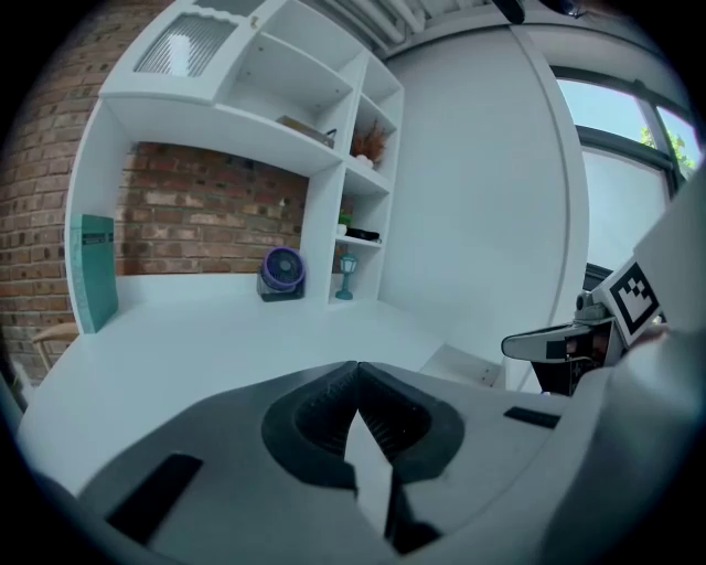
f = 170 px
What depth would a depth sensor at the camera report for the spot at pixel (496,274) in cm? -> 54.9 centimetres
How far away from the viewer does the spot at pixel (290,309) sit in cm? -> 50.7 centimetres
Camera-to-spot at pixel (466,227) range in cm? -> 62.3 centimetres
Depth estimate for the spot at pixel (247,182), please. Use cm. -> 53.1 centimetres
What distance is the spot at pixel (364,204) from the camera at in cm? -> 76.6 centimetres
Of the two, the spot at pixel (329,140) and the spot at pixel (393,243), which one is farther back? -> The spot at pixel (393,243)
I'd like to know the distance between the spot at pixel (290,309) and the spot at pixel (247,182). Use cm. -> 52.2 centimetres
